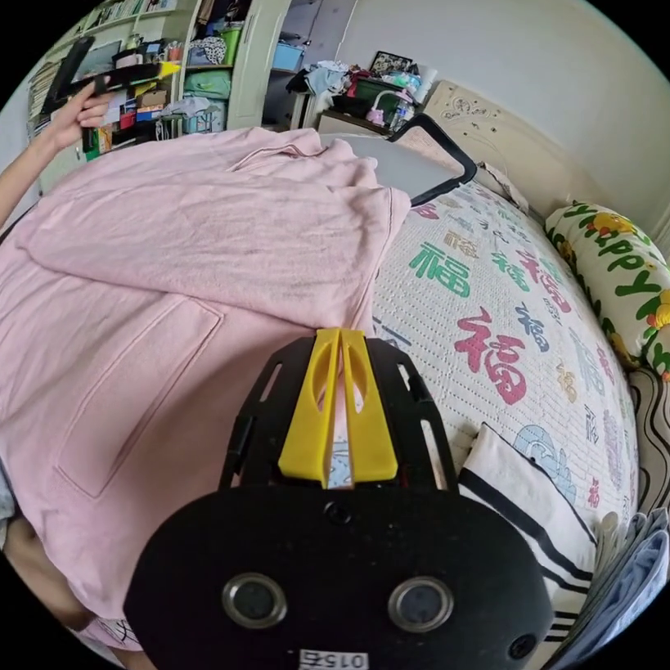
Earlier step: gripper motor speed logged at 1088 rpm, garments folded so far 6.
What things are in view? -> Bed, pink garment, patterned pillow, folded clothes, shelves, grippers, hand
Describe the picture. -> A black and yellow gripper is held over a pink garment spread on a bed, with folded clothes nearby and cluttered shelves behind.
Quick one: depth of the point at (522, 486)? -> The estimated depth of the point at (522, 486) from the camera is 123 mm.
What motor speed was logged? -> The logged motor speed was 1088 rpm.
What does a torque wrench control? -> How tightly a fastener is turned
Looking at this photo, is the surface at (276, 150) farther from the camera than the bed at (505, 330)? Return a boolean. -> True
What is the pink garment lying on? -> The pink garment is lying on the bed.
